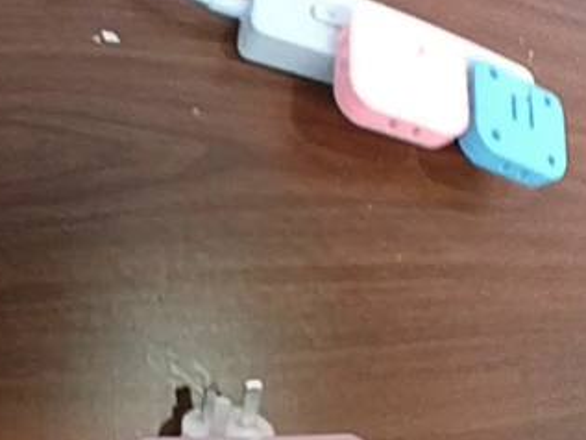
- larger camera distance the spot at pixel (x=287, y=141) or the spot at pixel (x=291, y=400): The spot at pixel (x=287, y=141).
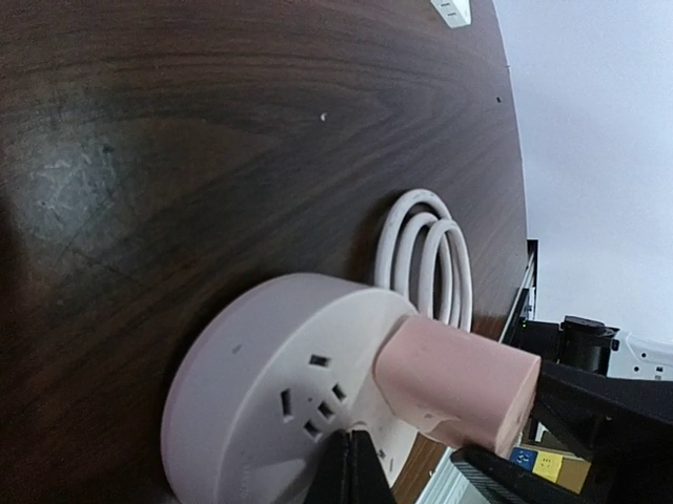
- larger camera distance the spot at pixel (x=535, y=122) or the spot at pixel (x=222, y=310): The spot at pixel (x=535, y=122).
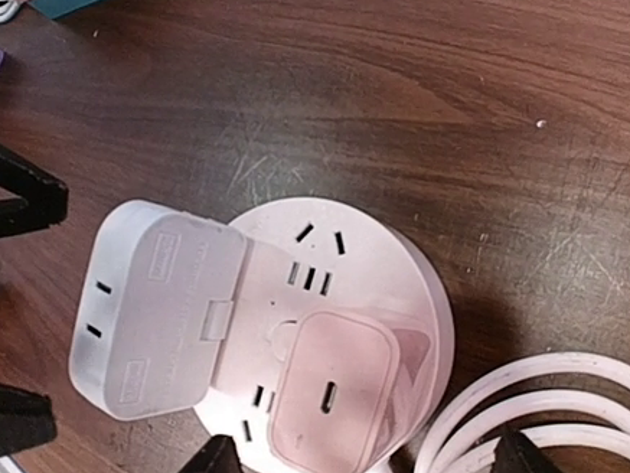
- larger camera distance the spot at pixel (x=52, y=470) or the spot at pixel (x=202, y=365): The spot at pixel (x=52, y=470).
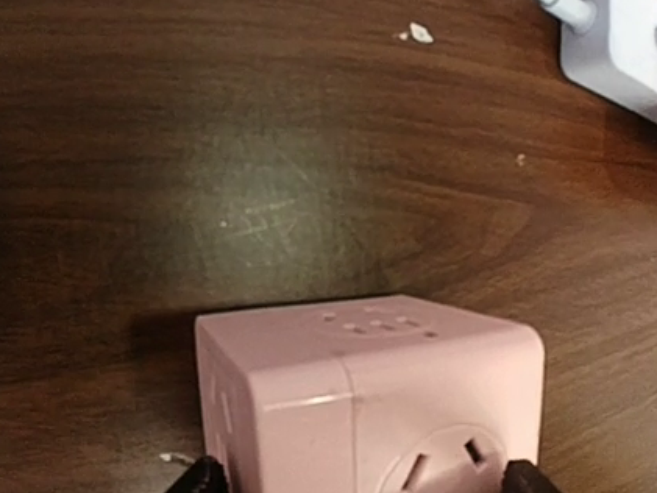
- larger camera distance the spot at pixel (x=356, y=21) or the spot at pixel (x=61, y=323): The spot at pixel (x=356, y=21).
